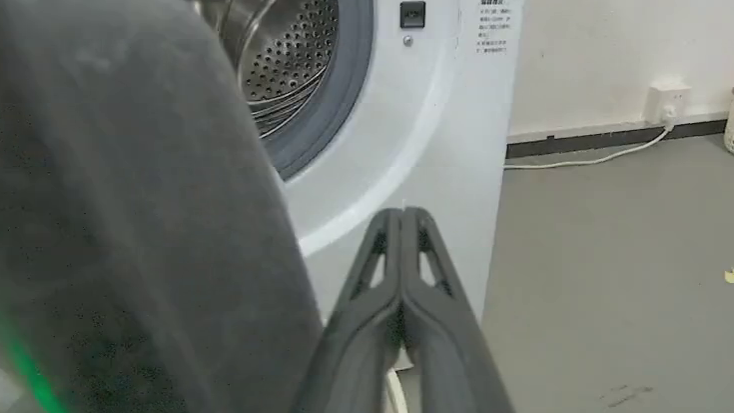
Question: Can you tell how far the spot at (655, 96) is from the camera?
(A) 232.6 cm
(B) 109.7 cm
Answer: (B) 109.7 cm

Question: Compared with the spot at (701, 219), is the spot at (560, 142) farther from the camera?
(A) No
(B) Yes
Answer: (B) Yes

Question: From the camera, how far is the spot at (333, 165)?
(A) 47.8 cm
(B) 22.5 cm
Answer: (A) 47.8 cm

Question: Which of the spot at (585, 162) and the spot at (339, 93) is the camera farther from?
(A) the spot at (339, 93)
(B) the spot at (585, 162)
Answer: (B) the spot at (585, 162)

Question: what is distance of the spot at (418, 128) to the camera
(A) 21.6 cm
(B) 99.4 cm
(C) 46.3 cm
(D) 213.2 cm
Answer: (C) 46.3 cm

